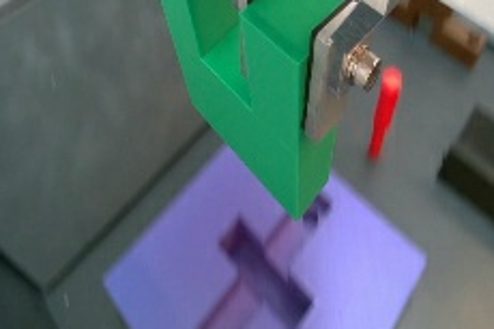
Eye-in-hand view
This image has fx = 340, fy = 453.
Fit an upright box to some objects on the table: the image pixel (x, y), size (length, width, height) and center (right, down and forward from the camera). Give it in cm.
1. red peg: [391, 76], [2.7, 2.2, 10.0], [16.6, -4.3, 40.6] cm

